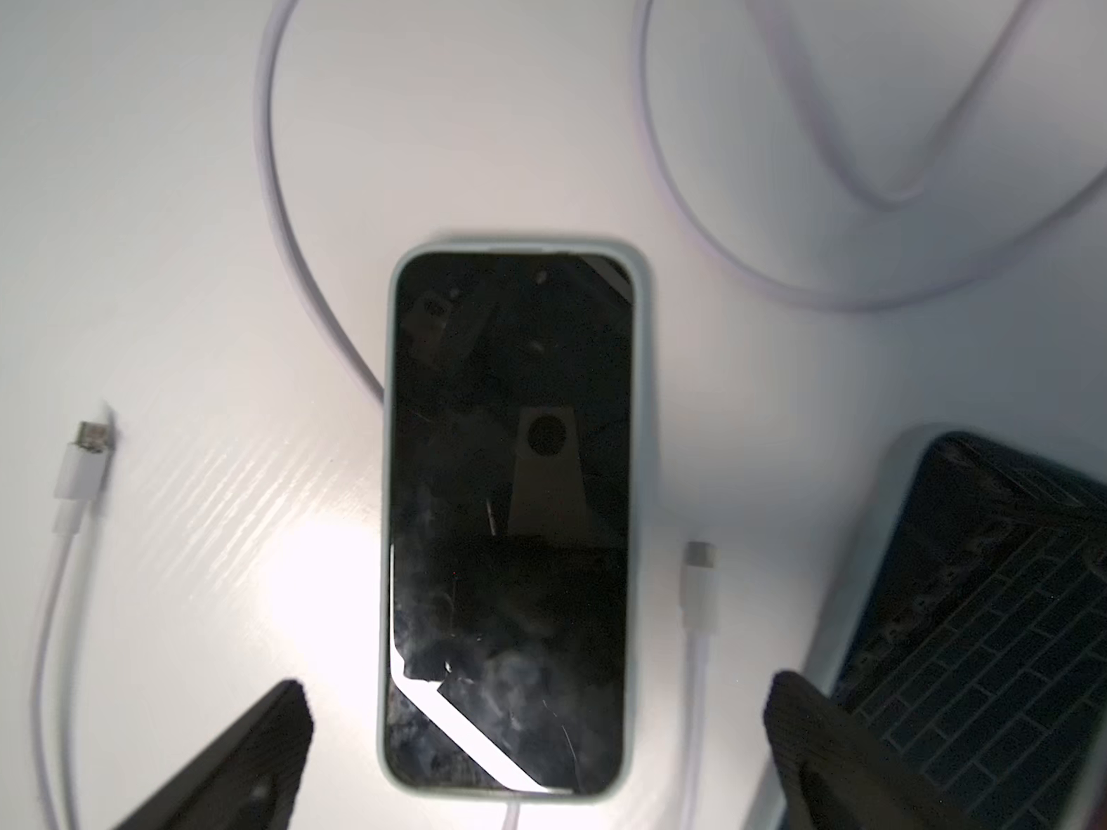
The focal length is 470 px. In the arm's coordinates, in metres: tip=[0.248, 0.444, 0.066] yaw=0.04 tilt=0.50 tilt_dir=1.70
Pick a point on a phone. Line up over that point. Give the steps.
Phone: at (509, 520)
Going straight down, the gripper lands at: (531, 605)
Error right in the picture ≈ -0.007 m
Error up in the picture ≈ 0.023 m
Picture right, in the arm's axes = (cos(yaw), sin(yaw)) = (cos(0.04), sin(0.04)) = (0.999, 0.040)
Picture up, in the arm's axes = (-sin(yaw), cos(yaw)) = (-0.040, 0.999)
Move = error right × picture right + error up × picture up = -0.007 × (0.999, 0.040) + 0.023 × (-0.040, 0.999) = (-0.008, 0.023) m
New position = tip + move = (0.248, 0.444) + (-0.008, 0.023) = (0.240, 0.467) m
Length of the move = √((-0.008)² + 0.023²) = 0.024 m
Already lined up (within 0.02 m)? 0.024 ≥ 0.02, so no
